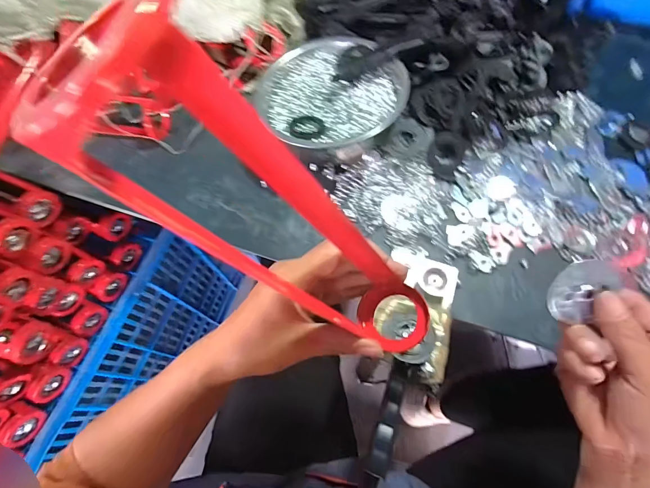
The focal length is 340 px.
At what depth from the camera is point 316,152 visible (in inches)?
16.71

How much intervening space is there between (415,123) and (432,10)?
137 millimetres

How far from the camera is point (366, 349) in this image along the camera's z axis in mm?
229

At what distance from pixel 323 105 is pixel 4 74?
0.445 metres

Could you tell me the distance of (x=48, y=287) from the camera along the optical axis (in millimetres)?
480

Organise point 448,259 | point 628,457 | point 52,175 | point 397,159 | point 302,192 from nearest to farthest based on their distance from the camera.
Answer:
point 302,192, point 628,457, point 448,259, point 397,159, point 52,175

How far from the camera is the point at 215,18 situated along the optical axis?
1.505ft

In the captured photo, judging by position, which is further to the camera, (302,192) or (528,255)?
(528,255)

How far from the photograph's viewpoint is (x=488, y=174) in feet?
1.408

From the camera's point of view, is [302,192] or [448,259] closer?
[302,192]

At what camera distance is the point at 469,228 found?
405 mm

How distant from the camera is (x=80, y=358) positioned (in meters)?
0.546

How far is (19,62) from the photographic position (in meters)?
0.476

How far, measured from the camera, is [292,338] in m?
0.233

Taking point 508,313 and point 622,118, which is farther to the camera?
point 622,118

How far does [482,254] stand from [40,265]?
57.9 centimetres

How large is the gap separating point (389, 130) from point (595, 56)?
0.388 m

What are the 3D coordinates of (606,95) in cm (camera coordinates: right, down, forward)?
(41.8, -22.0, 50.6)

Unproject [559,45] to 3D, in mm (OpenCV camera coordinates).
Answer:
(356, -302, 518)

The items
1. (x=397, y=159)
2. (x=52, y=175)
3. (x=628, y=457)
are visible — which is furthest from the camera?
(x=52, y=175)

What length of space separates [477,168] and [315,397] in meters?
0.359

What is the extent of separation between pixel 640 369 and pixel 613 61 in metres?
0.539

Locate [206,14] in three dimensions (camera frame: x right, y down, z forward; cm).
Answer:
(-16.1, -31.0, 46.1)
